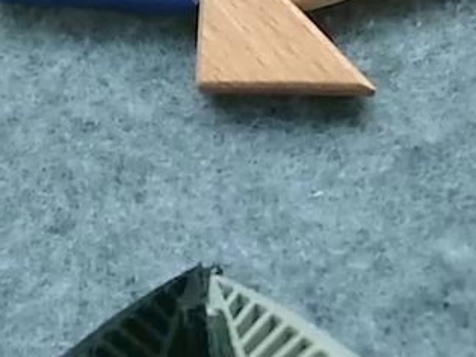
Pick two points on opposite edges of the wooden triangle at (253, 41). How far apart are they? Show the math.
True span ≈ 2.3 cm
Edge pixels: (205, 90), (293, 2)
Span in pixels = √((293 - 205)² + (90 - 2)²) = 124 px
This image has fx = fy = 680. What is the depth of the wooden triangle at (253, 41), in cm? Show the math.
Depth = focal length × true span / span in pixels = 680 × 2.3 / 124 = 12.6 cm
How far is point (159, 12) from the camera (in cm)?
13.8
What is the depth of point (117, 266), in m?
0.14
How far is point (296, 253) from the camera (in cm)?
13.4
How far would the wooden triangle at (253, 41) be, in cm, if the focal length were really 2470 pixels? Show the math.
Depth = focal length × true span / span in pixels = 2470 × 2.3 / 124 = 45.8 cm
